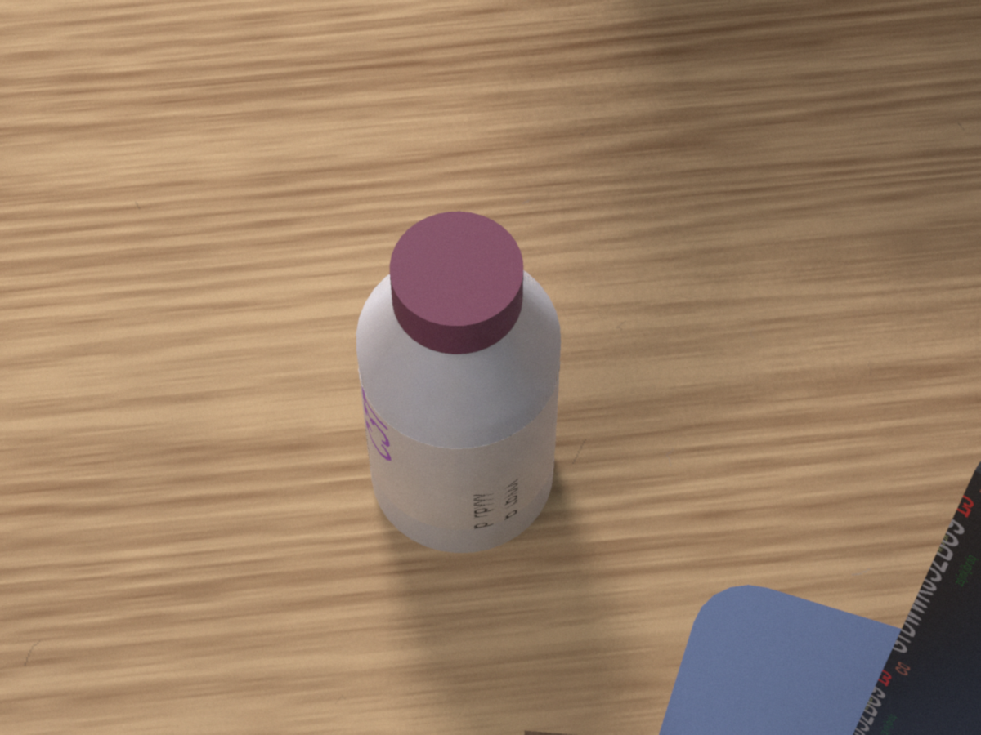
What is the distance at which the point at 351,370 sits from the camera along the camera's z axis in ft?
1.90

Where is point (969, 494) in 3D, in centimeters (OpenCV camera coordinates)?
(7.7, 2.0, 33.9)

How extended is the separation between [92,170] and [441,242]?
0.562 ft

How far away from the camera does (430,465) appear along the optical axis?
1.671 ft

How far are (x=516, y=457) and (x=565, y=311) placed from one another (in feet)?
0.28

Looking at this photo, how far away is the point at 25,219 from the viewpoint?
0.60 metres

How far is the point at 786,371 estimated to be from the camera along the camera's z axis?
57.9 cm

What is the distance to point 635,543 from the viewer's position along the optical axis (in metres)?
0.56

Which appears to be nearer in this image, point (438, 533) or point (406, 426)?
point (406, 426)

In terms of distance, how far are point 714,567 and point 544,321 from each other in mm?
96

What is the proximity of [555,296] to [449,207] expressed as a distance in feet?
0.14

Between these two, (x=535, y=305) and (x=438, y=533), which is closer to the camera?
(x=535, y=305)

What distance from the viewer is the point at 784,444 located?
0.57 m

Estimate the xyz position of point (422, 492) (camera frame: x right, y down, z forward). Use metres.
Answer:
(-0.017, 0.031, 0.525)

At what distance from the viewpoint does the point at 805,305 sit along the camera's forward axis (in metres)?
0.59

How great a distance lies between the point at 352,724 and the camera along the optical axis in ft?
1.74

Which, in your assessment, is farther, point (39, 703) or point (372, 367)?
point (39, 703)

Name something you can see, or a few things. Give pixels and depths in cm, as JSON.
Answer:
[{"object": "bottle", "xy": [459, 385], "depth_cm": 48.4}]
